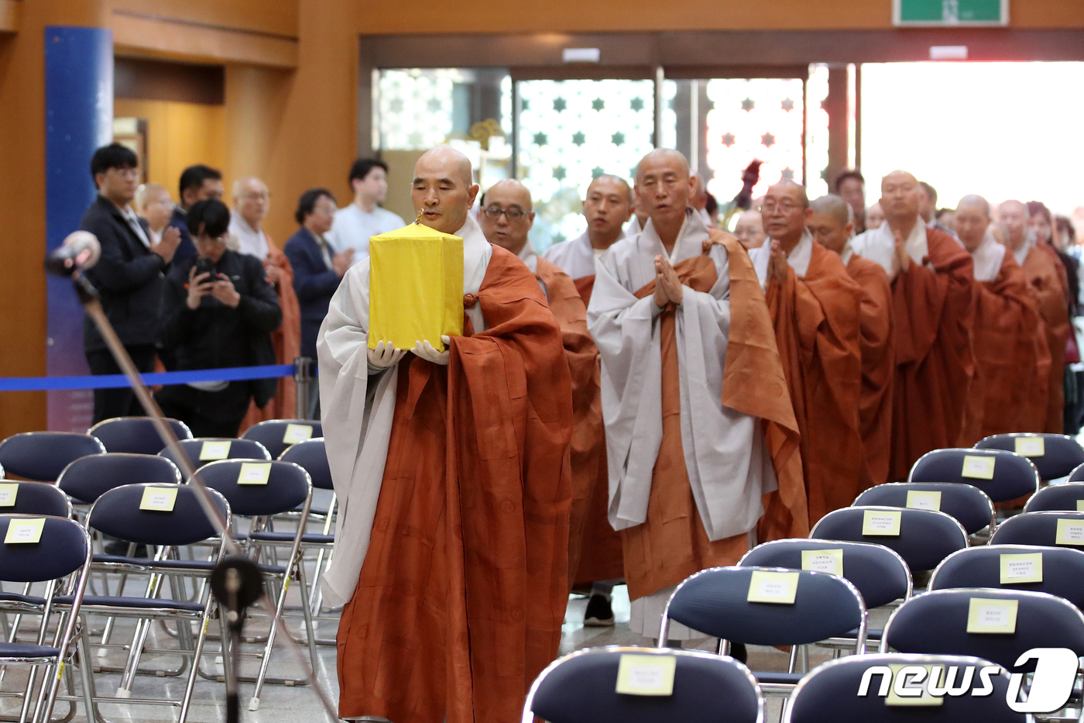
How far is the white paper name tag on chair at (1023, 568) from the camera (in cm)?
598.5
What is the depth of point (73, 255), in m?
3.48
